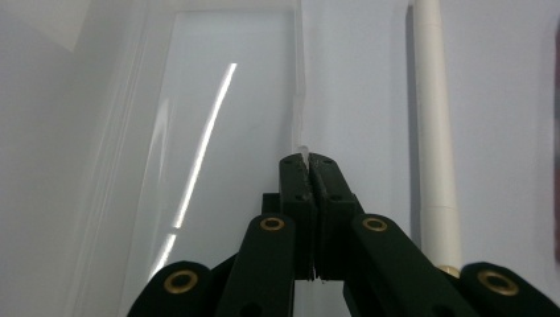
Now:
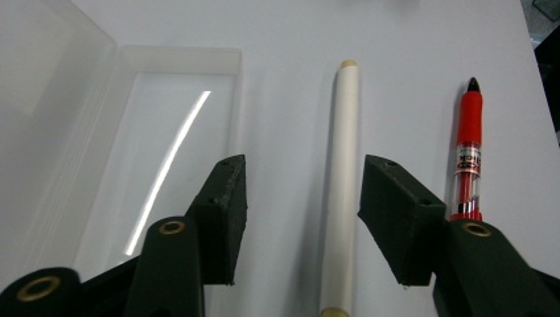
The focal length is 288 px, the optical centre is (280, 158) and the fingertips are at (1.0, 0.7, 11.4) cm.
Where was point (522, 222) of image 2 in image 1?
out of view
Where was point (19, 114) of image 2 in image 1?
[59, 48]
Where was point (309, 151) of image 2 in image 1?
[387, 95]
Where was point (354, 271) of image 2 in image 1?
[455, 225]
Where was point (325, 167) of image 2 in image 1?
[408, 113]
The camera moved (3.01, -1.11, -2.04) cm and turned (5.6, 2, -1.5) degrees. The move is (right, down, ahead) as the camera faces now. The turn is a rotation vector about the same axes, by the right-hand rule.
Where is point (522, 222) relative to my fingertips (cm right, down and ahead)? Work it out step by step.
In image 1: out of view, so can't triangulate
Depth ≈ 14.5 cm
Right of the camera ≈ 12.4 cm
Down from the camera ≈ 3.3 cm
Offset = (right, down, depth) - fingertips = (12.4, 3.3, 14.5) - (1.0, 0.7, 11.4) = (11.4, 2.6, 3.1) cm
Is that point where the fingertips would close? no
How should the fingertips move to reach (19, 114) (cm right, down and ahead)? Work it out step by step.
In image 1: (59, 48)
Lens distortion: small
With the camera's turn undone = (59, 48) rotated by (-5.6, -2, 1.5) degrees = (53, 71)
Shift in y = 71 - 114 = -43 px
Pixels from centre = 71 - 158 = -87 px
Depth = (focal length * move down - pixels from centre * move ahead) / shift = (288 * (-1.11) - (-87) * (-2.04)) / (-43) = (-319.68 - 177.48) / (-43) = -497.16 / (-43) = 11.6 cm
Right of the camera = (x - centre x) * depth / focal length = (19 - 280) * 11.6 / 288 = -10.5 cm
Down from the camera = (y - centre y) * depth / focal length = (114 - 158) * 11.6 / 288 = -1.8 cm
Offset = (right, down, depth) - fingertips = (-10.5, -1.8, 11.6) - (1.0, 0.7, 11.4) = (-11.5, -2.5, 0.2) cm
Is that point where the fingertips would close? no
